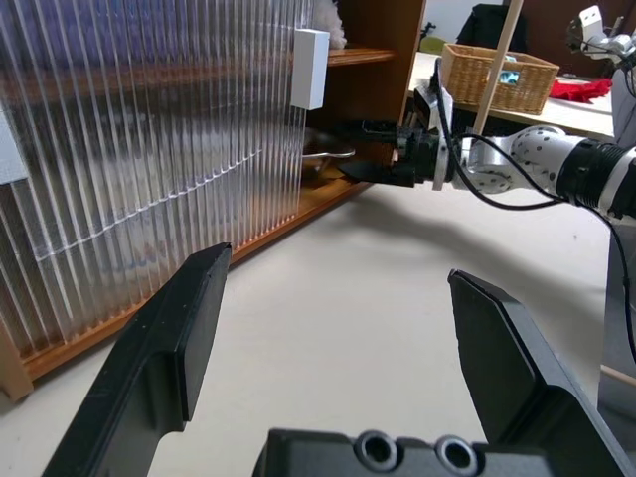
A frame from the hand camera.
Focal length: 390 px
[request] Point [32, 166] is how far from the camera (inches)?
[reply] 7 inches
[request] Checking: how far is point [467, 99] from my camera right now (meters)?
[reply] 1.03 meters
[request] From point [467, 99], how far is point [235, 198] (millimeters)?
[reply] 919 millimeters
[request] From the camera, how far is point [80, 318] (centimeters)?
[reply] 24 centimeters
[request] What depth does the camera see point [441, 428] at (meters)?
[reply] 0.23 meters
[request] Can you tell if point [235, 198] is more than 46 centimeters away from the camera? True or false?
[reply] false
